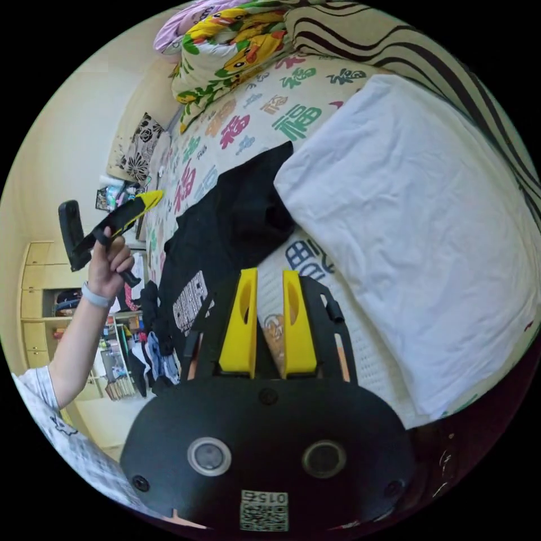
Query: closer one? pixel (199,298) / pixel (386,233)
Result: pixel (386,233)
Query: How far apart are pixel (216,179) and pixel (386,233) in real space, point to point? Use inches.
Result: 16.3
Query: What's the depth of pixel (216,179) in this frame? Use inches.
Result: 14.5
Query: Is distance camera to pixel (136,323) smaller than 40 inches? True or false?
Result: false
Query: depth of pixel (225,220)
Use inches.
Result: 12.3
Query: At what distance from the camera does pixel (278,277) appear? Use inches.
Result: 9.8
